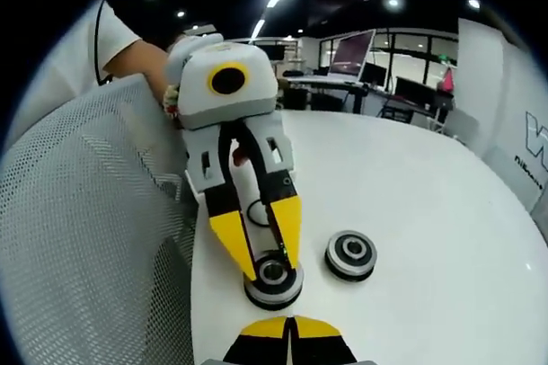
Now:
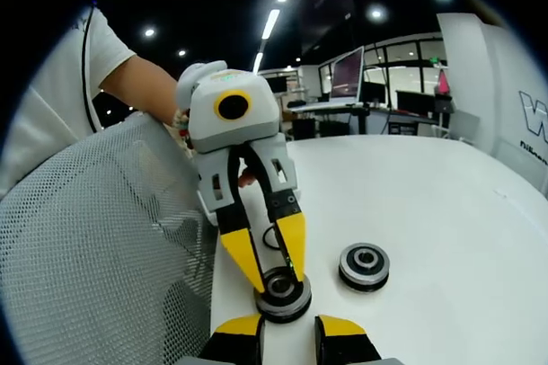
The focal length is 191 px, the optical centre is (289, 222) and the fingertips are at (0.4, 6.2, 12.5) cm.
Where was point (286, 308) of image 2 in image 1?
[278, 296]
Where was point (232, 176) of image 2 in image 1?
[223, 154]
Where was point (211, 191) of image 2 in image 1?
[200, 170]
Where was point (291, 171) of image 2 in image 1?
[287, 150]
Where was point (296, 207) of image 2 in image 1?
[291, 189]
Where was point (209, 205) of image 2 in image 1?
[197, 185]
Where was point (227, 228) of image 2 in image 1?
[217, 211]
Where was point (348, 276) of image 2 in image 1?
[334, 264]
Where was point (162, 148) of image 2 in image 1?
[148, 111]
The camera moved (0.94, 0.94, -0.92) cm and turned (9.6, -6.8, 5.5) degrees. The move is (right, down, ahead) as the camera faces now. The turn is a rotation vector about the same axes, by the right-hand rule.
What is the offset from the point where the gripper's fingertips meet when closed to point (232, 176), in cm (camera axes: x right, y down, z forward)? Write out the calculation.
Same point in image 1: (223, 154)
Lens distortion: too large to triangulate
Depth by eye ≈ 15.0 cm
Right of the camera ≈ -4.8 cm
Down from the camera ≈ -3.9 cm
From the fingertips = (right, down, depth) − fingertips = (-4.8, -3.9, 15.0) − (0.4, 6.2, 12.5) = (-5.2, -10.1, 2.5) cm
Would the fingertips close on that exact spot? no
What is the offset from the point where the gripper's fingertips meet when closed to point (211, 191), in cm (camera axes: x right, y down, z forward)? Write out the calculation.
Same point in image 1: (200, 170)
Lens distortion: too large to triangulate
Depth by eye ≈ 13.6 cm
Right of the camera ≈ -6.0 cm
Down from the camera ≈ -2.4 cm
From the fingertips = (right, down, depth) − fingertips = (-6.0, -2.4, 13.6) − (0.4, 6.2, 12.5) = (-6.4, -8.6, 1.1) cm
Would the fingertips close on that exact spot? no
